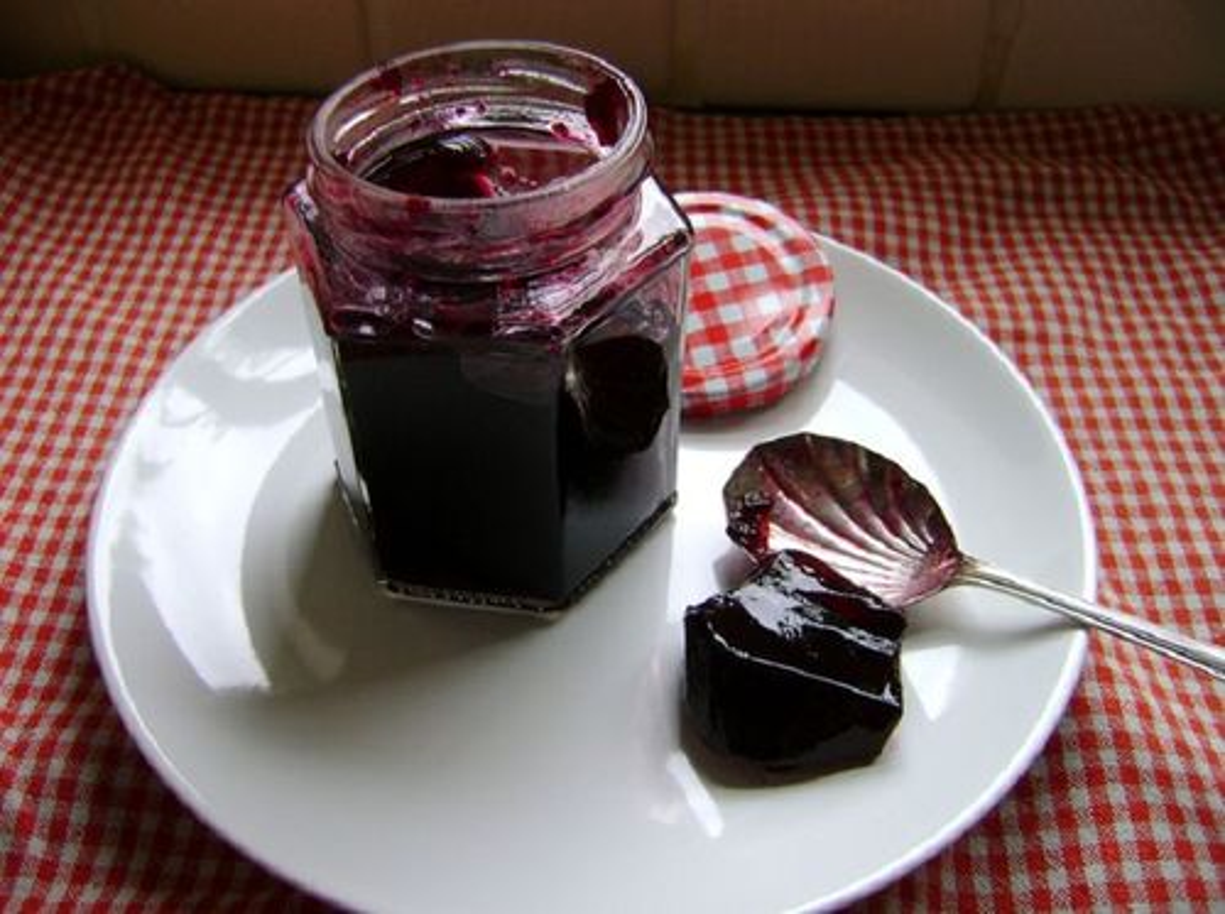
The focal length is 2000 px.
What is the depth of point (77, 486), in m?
0.448
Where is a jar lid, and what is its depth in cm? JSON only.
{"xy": [750, 305], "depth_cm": 47.0}
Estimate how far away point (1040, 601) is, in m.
0.387
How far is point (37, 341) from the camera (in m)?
0.492
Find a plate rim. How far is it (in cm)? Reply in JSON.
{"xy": [819, 902], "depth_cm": 34.6}
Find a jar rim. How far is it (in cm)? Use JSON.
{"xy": [510, 202], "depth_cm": 34.4}
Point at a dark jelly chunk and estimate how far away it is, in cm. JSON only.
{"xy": [795, 670], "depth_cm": 36.2}
